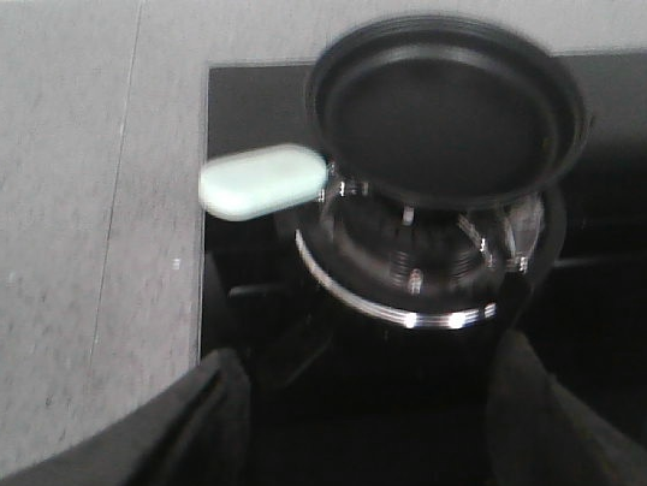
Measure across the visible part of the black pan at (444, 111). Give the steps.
True size ≈ 16.0 cm
Edge pixels: (308, 112), (586, 112)
Size in pixels = 586 − 308 = 278 px
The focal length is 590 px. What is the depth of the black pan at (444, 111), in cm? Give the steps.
Distance from the camera = focal length × true size / size in pixels = 590 × 16.0 / 278 = 34.0 cm
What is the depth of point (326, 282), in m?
0.364
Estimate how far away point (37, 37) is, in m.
0.490
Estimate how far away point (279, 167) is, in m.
0.281
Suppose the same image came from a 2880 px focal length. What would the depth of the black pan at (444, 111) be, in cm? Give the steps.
Distance from the camera = focal length × true size / size in pixels = 2880 × 16.0 / 278 = 165.8 cm
